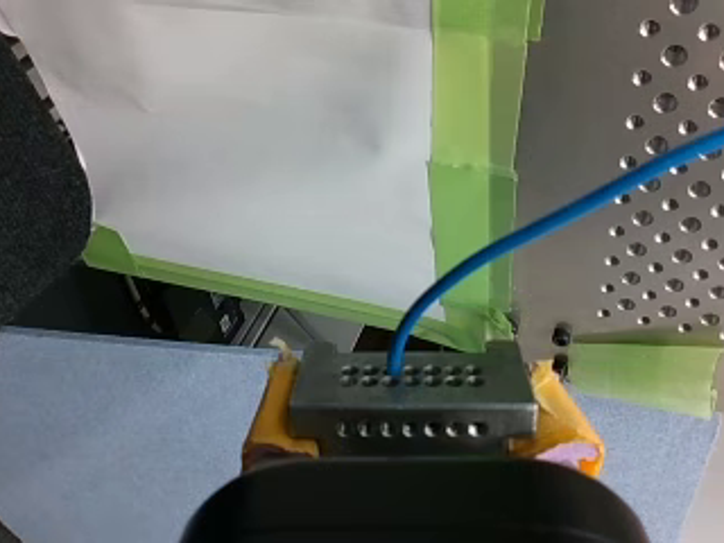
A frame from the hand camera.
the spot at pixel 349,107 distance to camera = 32.5cm.
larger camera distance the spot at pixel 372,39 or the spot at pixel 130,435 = The spot at pixel 130,435.
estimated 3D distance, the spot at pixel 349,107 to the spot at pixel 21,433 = 42.6cm.
